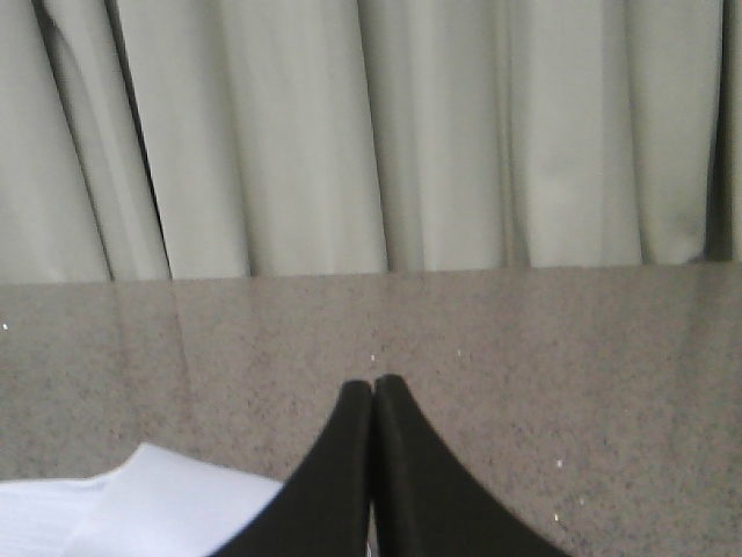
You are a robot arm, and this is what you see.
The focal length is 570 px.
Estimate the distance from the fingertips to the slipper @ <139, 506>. Approx. 189 mm
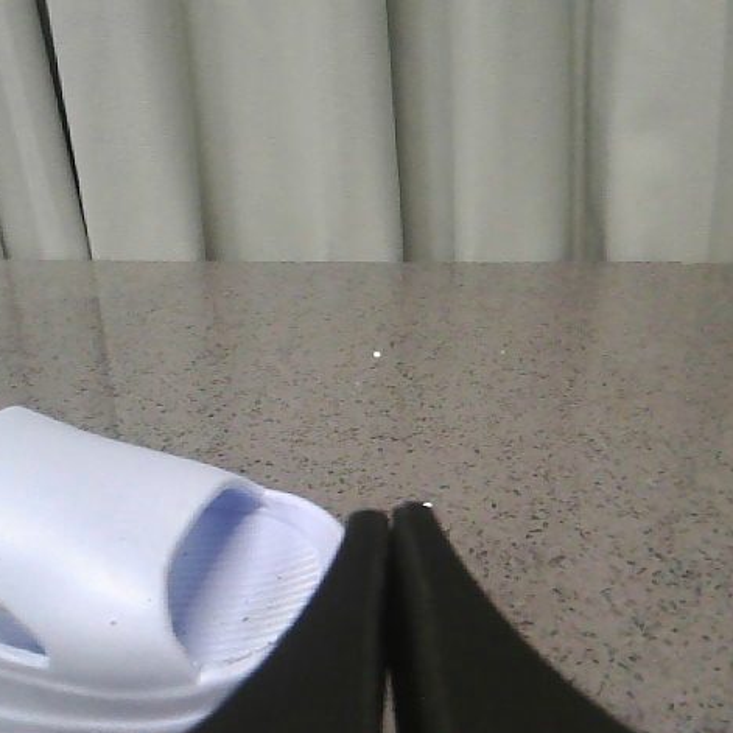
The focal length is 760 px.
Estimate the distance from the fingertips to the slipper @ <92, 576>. Approx. 117 mm
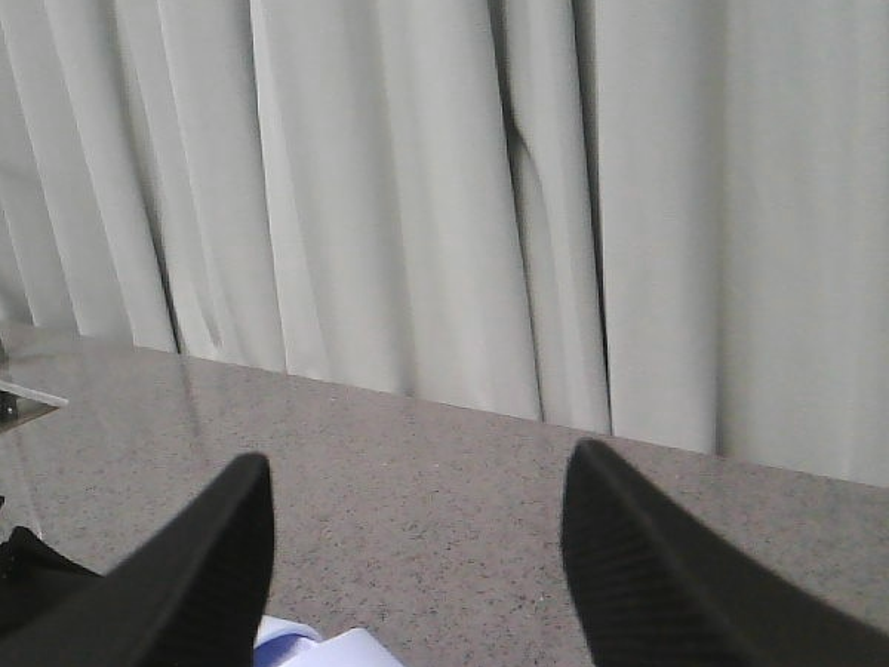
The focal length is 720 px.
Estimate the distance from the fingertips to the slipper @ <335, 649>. Approx. 189 mm
